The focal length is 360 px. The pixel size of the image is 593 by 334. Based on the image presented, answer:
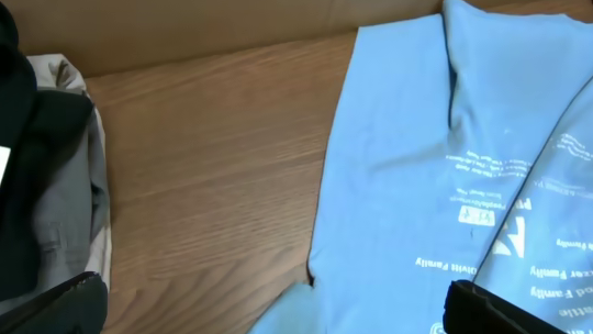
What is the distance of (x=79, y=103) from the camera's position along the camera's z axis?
27.7 cm

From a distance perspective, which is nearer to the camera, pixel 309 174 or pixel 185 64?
pixel 309 174

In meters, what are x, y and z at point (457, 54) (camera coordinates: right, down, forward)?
(0.213, -0.150, 0.483)

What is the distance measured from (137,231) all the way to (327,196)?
0.197 m

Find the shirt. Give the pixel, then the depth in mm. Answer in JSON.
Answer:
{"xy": [277, 331], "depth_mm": 322}

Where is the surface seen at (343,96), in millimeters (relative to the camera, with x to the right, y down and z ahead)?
(57, -87, 442)

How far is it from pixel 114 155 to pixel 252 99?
0.543ft

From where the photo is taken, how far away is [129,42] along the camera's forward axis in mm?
383

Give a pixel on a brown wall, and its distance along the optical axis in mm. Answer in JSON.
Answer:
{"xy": [200, 12], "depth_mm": 382}

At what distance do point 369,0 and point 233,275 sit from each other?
0.371 metres

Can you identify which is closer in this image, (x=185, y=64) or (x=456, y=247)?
(x=456, y=247)

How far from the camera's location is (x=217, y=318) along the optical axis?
1.052 ft

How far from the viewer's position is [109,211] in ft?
1.132

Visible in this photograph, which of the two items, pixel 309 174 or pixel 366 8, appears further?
pixel 366 8

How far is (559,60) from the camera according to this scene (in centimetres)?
51.2

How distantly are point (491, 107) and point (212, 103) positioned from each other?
34.9 centimetres

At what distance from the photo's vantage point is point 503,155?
435 millimetres

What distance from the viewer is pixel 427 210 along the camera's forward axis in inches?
15.43

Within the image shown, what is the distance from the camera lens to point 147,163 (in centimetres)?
37.4
